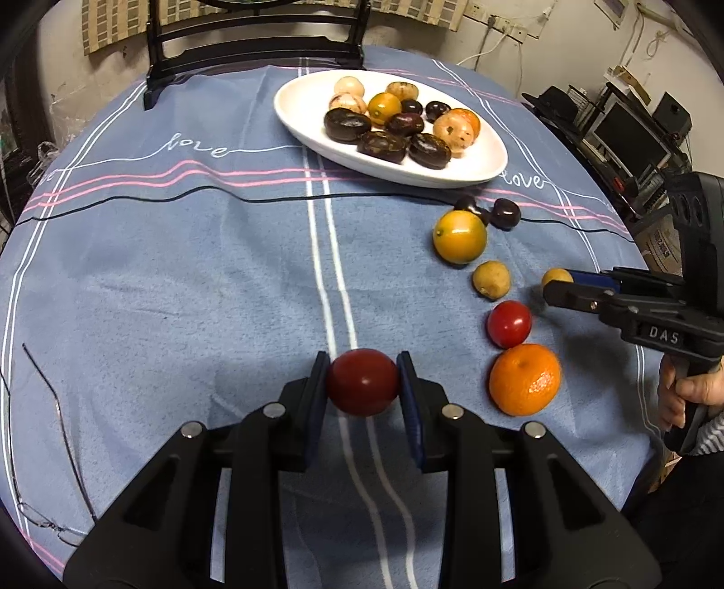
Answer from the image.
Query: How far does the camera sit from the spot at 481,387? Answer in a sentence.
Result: The camera sees the spot at 481,387 at a depth of 0.153 metres.
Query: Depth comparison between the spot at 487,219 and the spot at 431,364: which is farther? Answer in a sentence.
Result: Comparing how far the spot at 487,219 and the spot at 431,364 are from the camera, the farther is the spot at 487,219.
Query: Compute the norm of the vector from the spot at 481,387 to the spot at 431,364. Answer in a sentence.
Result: The spot at 431,364 lies at a distance from the spot at 481,387 of about 0.037 metres.
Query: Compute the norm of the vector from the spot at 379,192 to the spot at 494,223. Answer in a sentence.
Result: The spot at 379,192 and the spot at 494,223 are 0.111 metres apart.
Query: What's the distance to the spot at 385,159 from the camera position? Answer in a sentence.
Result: Measured from the camera, the spot at 385,159 is 0.215 metres away.
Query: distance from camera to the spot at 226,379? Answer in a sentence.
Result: The distance between the lens and the spot at 226,379 is 0.127 metres.
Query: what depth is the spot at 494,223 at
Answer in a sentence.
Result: The spot at 494,223 has a depth from the camera of 0.232 metres.
